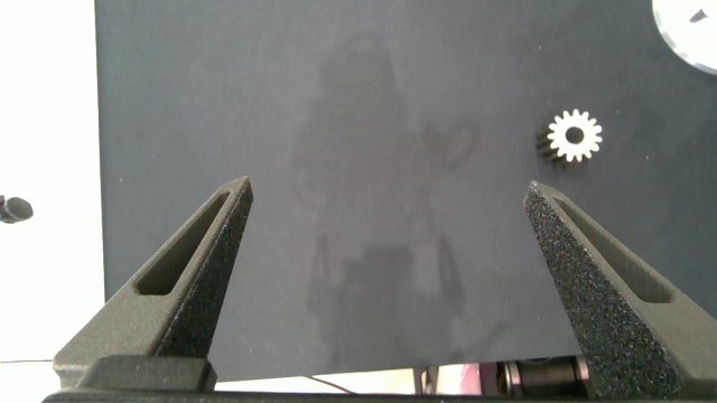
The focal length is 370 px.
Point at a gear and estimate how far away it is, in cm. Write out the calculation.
Location: (571, 139)
Edge pixels: (543, 136), (599, 136)
Apparent span = 599 − 543 = 56 px
Actual span ≈ 4.4 cm
Distance from the camera = focal length × actual span ÷ apparent span = 370 × 4.4 ÷ 56 = 29.1 cm
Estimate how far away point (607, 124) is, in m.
0.315
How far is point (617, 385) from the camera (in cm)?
7.9
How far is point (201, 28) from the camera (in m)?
0.345
